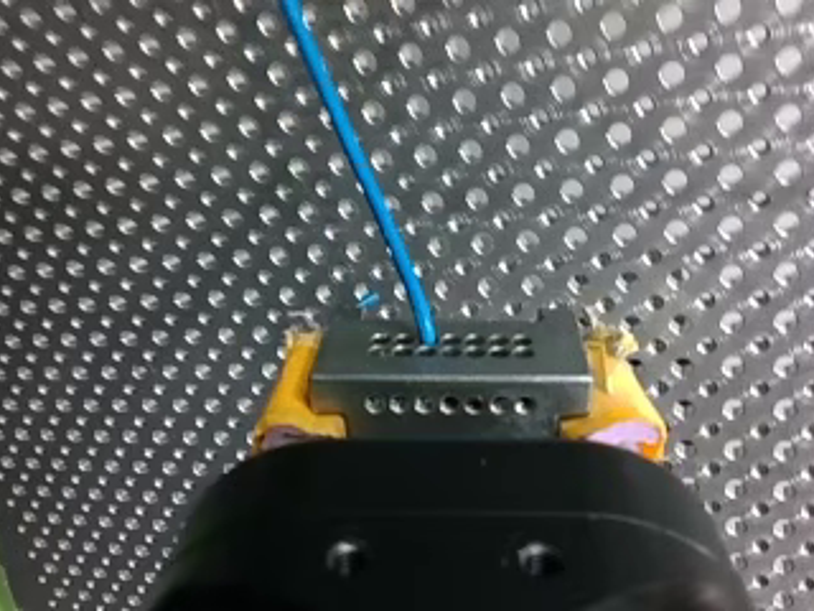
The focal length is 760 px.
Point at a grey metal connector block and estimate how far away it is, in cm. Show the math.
Location: (446, 383)
Edges: (311, 386), (588, 372)
Apparent size = √((588 - 311)² + (386 - 372)²) = 277 px
True size ≈ 4.2 cm
Depth = focal length · true size / apparent size = 760 · 4.2 / 277 = 11.5 cm
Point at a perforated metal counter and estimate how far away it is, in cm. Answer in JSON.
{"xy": [800, 192], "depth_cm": 29.1}
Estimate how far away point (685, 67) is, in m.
0.285
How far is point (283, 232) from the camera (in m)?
0.357
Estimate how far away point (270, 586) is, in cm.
7.1
